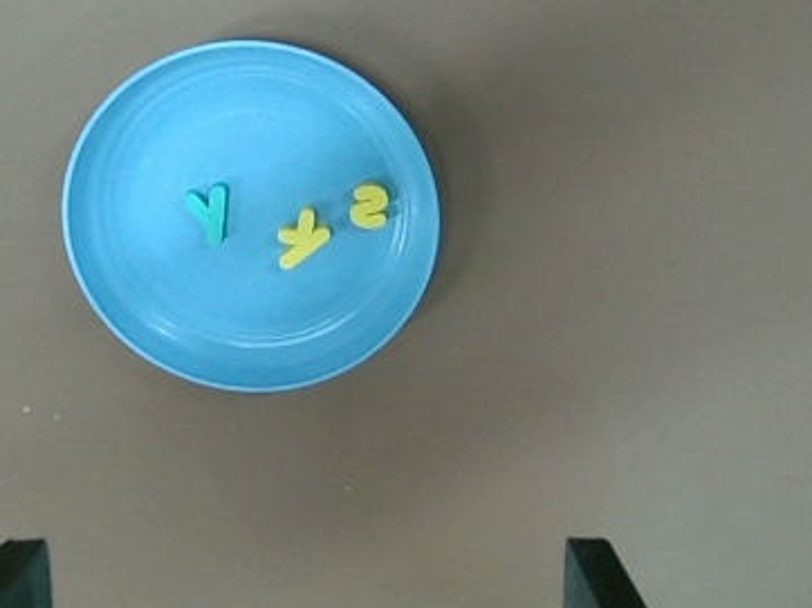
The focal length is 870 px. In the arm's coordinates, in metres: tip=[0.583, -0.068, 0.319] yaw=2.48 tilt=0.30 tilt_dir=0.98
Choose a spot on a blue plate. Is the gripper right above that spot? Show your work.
Blue plate: at (265, 120)
Where the gripper would land: (330, 118)
Error right in the image ≈ -0.034 m
Error up in the image ≈ 0.000 m
Image right, in the arm's axes = (cos(yaw), sin(yaw)) = (cos(2.48), sin(2.48)) = (-0.789, 0.614)
Image up, in the arm's axes = (-sin(yaw), cos(yaw)) = (-0.614, -0.789)
Move = error right * image right + error up * image up = -0.034 * (-0.789, 0.614) + 0.000 * (-0.614, -0.789) = (0.027, -0.021) m
Goal = tip + move = (0.583, -0.068) + (0.027, -0.021) = (0.610, -0.089) m
Length of the move = sqrt(0.027^2 + (-0.021)^2) = 0.034 m
Lined up (within 0.02 m)? 0.034 >= 0.02, so no
